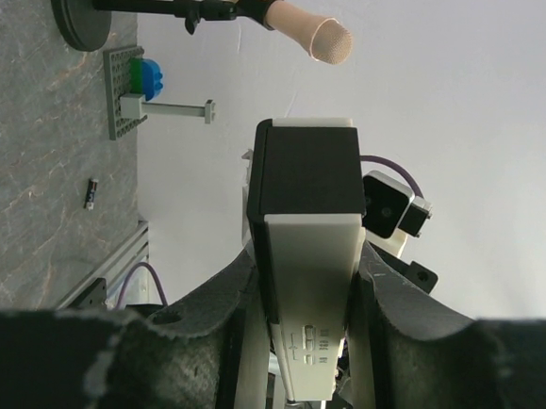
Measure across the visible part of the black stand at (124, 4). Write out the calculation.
Real size ≈ 19.5 cm
Edge pixels: (52, 4), (234, 4)
Apparent size = 234 − 52 = 182 px
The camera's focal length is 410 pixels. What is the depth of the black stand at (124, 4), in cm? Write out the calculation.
Distance from the camera = focal length × real size ÷ apparent size = 410 × 19.5 ÷ 182 = 43.9 cm
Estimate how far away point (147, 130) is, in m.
0.748
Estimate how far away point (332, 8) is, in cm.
72.1
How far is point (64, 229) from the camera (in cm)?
50.1
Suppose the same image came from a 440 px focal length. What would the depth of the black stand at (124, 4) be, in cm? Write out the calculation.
Distance from the camera = focal length × real size ÷ apparent size = 440 × 19.5 ÷ 182 = 47.1 cm
